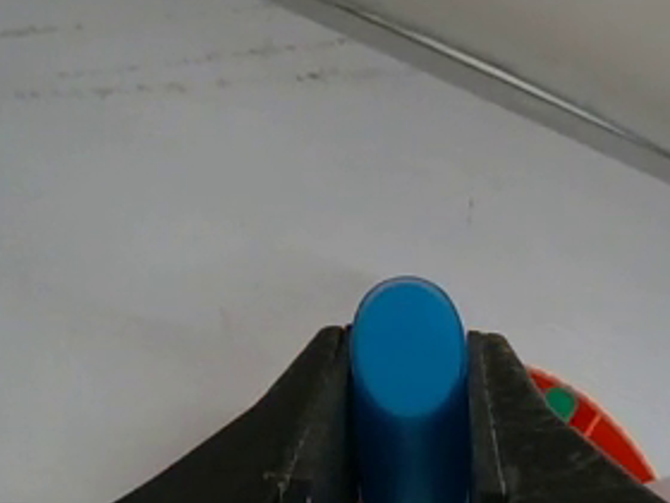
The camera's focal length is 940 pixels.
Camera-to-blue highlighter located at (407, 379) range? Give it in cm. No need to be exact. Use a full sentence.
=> The range from the camera to the blue highlighter located at (407, 379) is 12 centimetres.
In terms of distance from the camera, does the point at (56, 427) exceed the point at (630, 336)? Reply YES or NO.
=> NO.
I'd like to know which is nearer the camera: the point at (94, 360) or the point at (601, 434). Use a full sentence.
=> Of the point at (94, 360) and the point at (601, 434), the lower depth value goes to the point at (601, 434).
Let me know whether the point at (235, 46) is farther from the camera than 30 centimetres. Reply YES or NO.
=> YES.
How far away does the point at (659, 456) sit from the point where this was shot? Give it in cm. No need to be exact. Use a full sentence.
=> The scene depth at the point at (659, 456) is 42 centimetres.
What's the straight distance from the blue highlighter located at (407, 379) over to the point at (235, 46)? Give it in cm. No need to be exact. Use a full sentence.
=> The segment joining the blue highlighter located at (407, 379) and the point at (235, 46) has a length of 35 centimetres.
